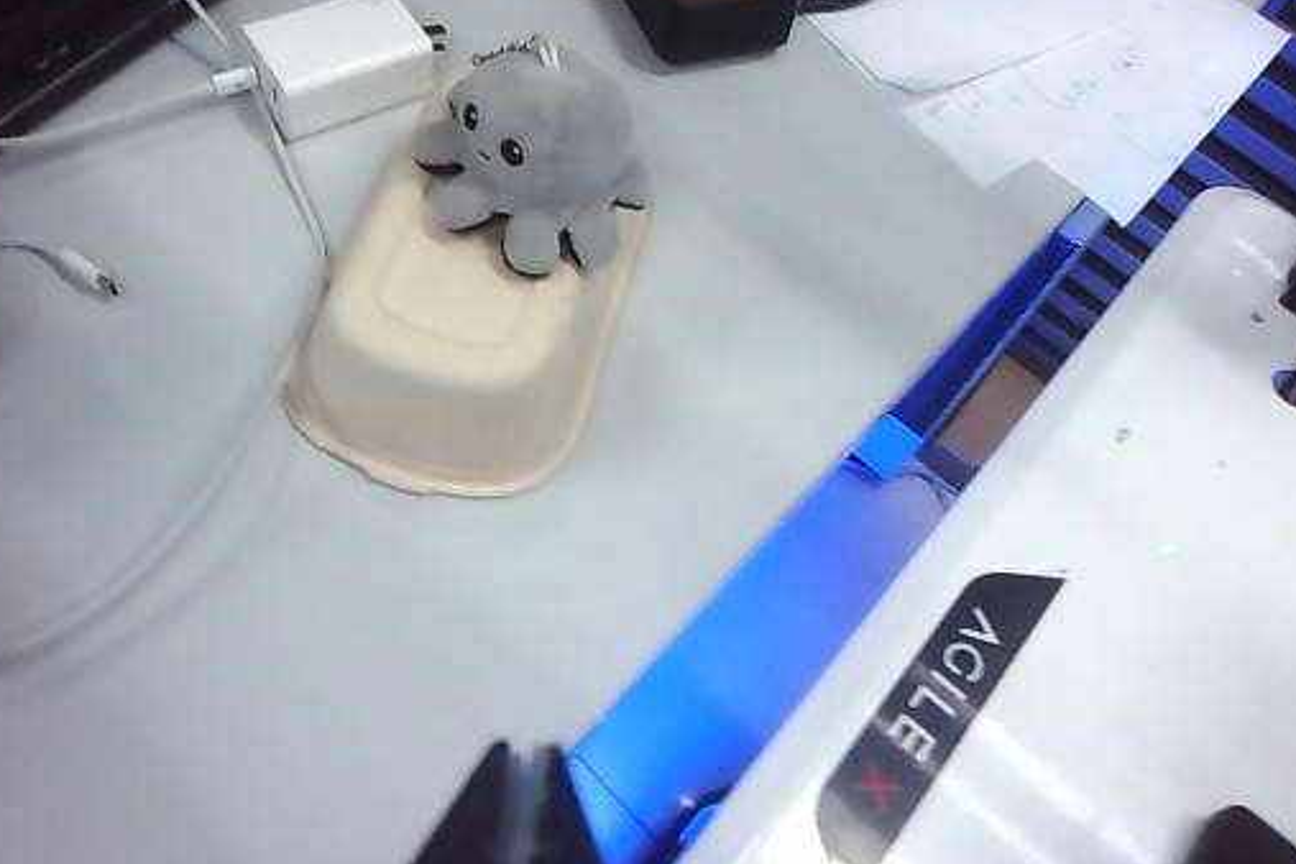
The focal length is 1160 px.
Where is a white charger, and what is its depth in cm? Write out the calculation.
Pixel: (341, 60)
Endpoints: (333, 0), (369, 114)
Span in pixels = sqrt((369 - 333)**2 + (114 - 0)**2) = 120 px
Actual span ~ 5.0 cm
Distance from the camera = focal length * actual span / span in pixels = 1160 * 5.0 / 120 = 48.3 cm
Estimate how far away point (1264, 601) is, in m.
0.44
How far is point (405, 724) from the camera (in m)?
0.36
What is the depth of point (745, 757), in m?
0.38
